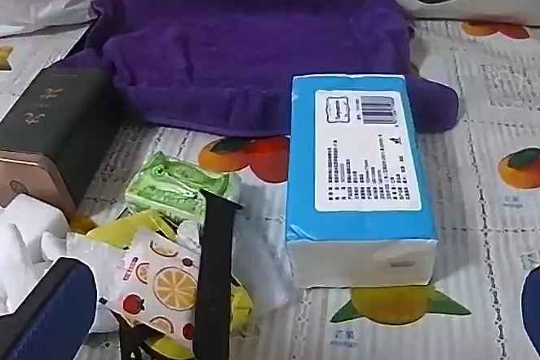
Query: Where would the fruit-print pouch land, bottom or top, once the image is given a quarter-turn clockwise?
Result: top
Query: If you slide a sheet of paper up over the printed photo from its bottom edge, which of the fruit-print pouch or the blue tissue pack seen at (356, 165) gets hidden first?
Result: the fruit-print pouch
